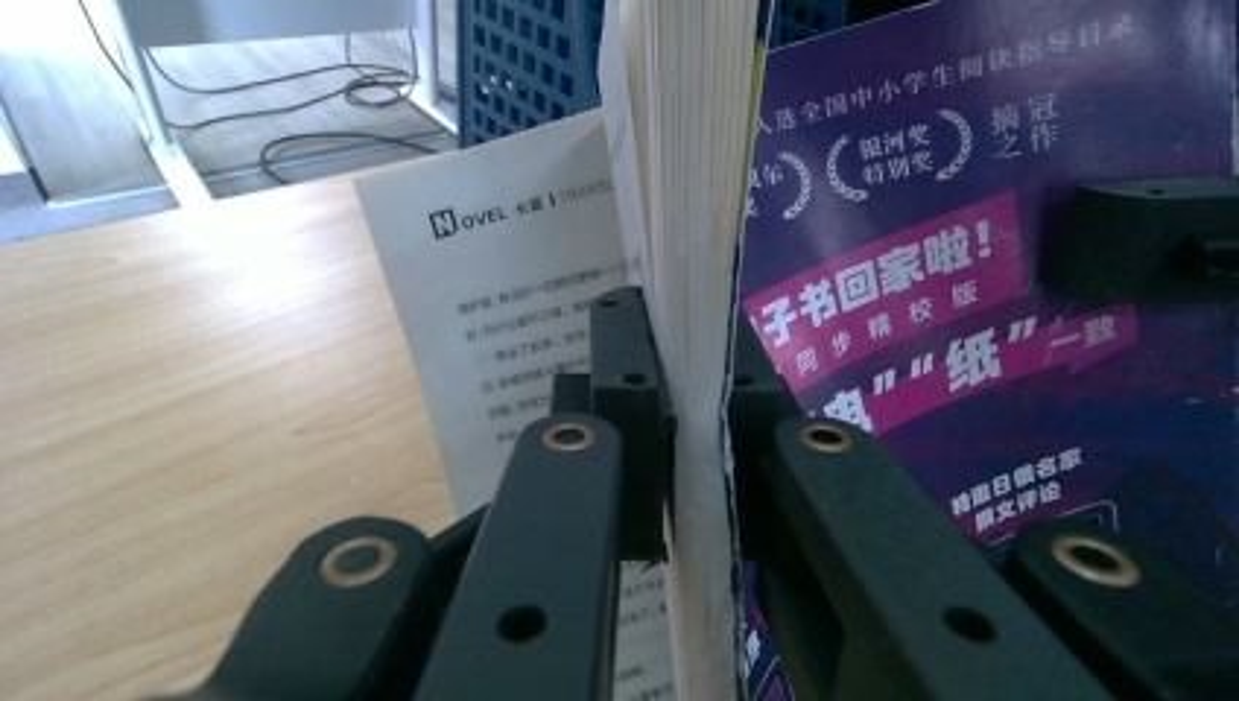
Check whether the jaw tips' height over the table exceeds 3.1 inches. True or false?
True
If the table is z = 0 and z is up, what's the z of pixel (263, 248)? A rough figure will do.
Its height is 0 inches.
